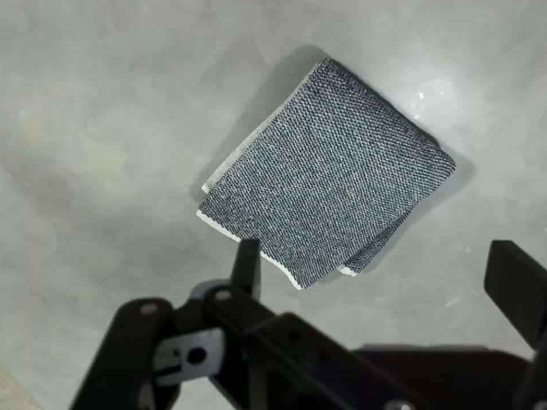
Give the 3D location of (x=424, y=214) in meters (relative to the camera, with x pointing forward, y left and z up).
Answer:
(0.486, -0.179, -0.011)

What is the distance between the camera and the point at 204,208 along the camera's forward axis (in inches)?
17.86

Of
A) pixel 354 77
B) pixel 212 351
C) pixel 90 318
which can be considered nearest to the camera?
pixel 212 351

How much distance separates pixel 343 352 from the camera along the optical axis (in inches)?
3.37

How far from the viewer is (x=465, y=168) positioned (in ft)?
1.488

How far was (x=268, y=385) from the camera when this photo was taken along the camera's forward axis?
0.098 m

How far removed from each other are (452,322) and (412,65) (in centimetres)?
36.8

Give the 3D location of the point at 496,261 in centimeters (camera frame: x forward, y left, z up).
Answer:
(15.1, -8.3, -2.1)

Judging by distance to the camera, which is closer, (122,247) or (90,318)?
(122,247)

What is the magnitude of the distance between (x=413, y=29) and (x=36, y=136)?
39.5cm

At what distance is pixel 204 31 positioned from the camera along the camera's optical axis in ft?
1.284

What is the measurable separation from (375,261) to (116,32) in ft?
1.248

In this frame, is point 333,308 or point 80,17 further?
point 333,308

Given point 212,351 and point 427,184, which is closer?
point 212,351

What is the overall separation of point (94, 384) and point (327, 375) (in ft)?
0.151

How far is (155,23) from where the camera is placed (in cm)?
39.0

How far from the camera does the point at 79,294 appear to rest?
0.566 m

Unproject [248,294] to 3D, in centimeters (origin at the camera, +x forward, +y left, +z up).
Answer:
(11.8, 0.7, -2.5)

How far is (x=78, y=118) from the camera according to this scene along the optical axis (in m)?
0.440

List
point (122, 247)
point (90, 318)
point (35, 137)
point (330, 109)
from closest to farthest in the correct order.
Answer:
point (330, 109) < point (35, 137) < point (122, 247) < point (90, 318)

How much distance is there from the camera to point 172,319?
0.110 m

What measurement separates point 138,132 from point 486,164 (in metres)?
0.378

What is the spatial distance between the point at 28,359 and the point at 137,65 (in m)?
0.483
